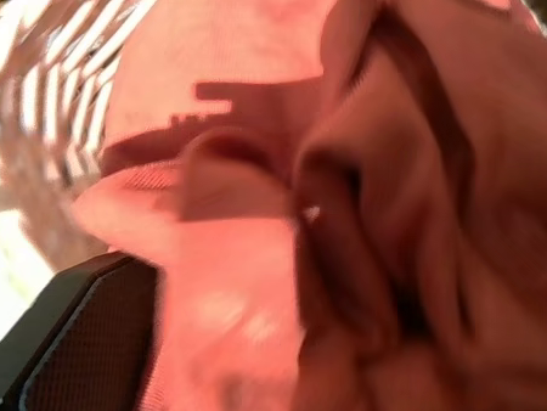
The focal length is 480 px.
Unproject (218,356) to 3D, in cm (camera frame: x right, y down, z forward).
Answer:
(-0.9, 2.4, 7.7)

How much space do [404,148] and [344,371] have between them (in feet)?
0.13

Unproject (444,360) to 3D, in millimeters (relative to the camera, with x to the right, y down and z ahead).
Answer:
(29, 27, 79)

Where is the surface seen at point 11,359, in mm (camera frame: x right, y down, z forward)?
(-37, 22, 71)

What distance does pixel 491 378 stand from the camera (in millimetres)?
76

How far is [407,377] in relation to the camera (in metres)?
0.08

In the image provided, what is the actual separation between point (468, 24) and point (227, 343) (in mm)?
70

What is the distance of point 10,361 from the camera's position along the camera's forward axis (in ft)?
0.23

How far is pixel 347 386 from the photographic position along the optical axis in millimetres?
76

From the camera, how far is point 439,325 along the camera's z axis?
0.08 metres

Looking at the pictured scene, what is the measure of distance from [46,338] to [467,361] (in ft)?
0.22

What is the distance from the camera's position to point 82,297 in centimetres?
8.3

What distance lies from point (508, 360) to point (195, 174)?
62mm

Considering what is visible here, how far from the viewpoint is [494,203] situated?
0.269 ft

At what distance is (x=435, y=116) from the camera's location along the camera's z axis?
8.4 centimetres

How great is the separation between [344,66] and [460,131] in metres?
0.02

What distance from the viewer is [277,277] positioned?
78 millimetres
